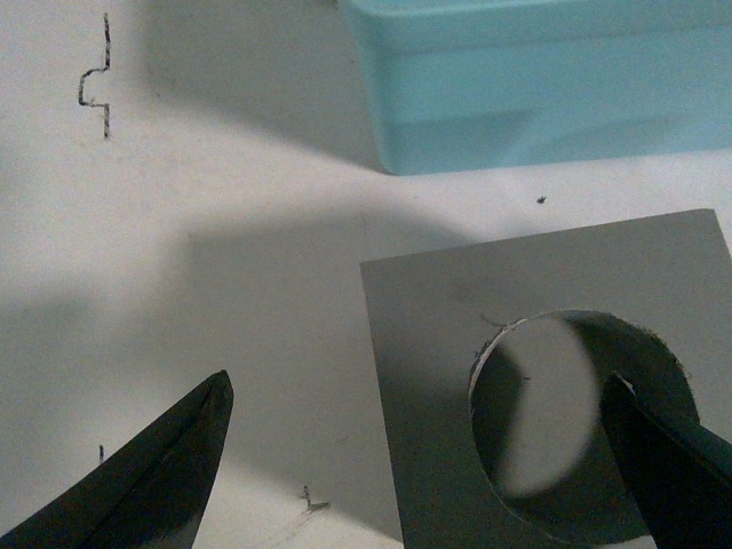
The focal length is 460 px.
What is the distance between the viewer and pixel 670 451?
0.262 feet

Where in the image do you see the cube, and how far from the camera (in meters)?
[446,297], 0.109 meters

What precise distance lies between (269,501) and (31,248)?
6.15 inches

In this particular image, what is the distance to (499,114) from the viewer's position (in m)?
0.15

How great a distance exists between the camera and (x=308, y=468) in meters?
0.18

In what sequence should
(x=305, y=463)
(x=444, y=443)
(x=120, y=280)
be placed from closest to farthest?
(x=444, y=443), (x=305, y=463), (x=120, y=280)

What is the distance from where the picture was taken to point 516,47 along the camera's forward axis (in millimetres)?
117

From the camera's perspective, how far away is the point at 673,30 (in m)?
0.12

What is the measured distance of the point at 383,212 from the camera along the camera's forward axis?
20.4cm

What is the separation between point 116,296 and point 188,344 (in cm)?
4.0

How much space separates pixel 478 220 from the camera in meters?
0.20

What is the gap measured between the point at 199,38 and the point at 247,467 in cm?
20.7

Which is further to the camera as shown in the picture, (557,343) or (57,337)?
(57,337)

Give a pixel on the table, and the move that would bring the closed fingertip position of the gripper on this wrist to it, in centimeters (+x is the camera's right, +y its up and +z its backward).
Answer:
(230, 172), offset (-7.2, 7.2, -11.0)

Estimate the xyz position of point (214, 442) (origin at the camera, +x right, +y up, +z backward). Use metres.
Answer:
(-0.030, -0.032, -0.091)

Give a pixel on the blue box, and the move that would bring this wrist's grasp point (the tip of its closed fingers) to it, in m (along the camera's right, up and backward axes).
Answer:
(538,69), offset (0.040, 0.081, -0.027)

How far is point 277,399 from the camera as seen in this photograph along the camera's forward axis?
0.19 m

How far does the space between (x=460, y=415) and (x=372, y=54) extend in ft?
0.31

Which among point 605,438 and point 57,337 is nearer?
point 605,438

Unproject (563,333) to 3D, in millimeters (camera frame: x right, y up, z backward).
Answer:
(51, -13, -118)
